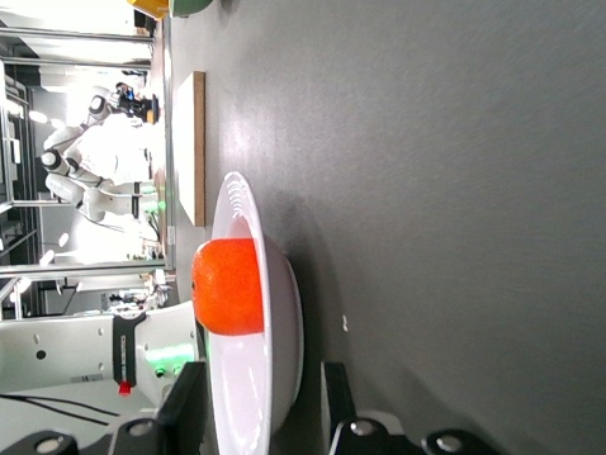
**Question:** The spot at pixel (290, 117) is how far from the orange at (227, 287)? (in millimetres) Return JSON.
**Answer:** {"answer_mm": 116}

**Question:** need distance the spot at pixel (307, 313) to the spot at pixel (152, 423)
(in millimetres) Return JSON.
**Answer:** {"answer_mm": 184}

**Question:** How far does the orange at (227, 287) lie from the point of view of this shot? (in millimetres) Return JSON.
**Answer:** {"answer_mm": 294}

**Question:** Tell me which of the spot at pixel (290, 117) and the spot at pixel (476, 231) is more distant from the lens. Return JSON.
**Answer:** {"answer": "spot at pixel (290, 117)"}

